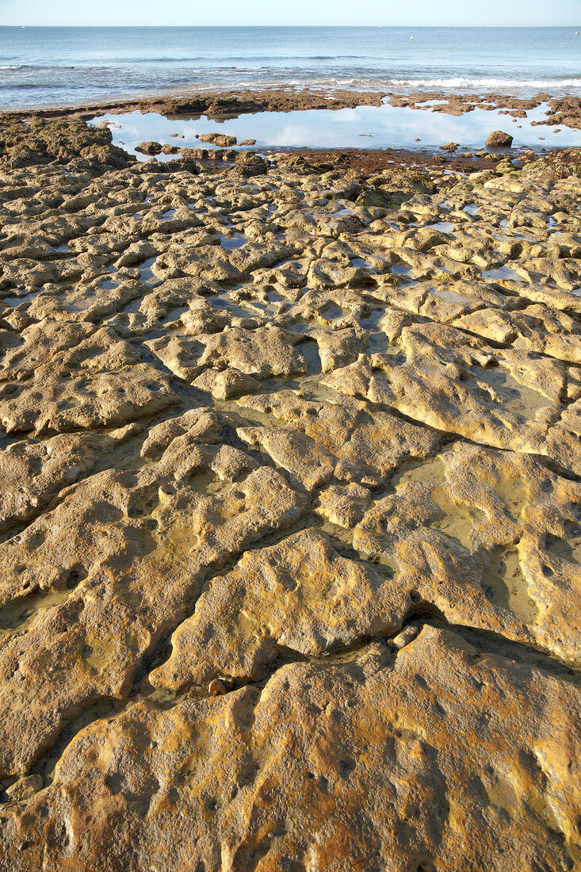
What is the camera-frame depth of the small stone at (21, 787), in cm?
202.0
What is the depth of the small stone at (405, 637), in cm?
250.0
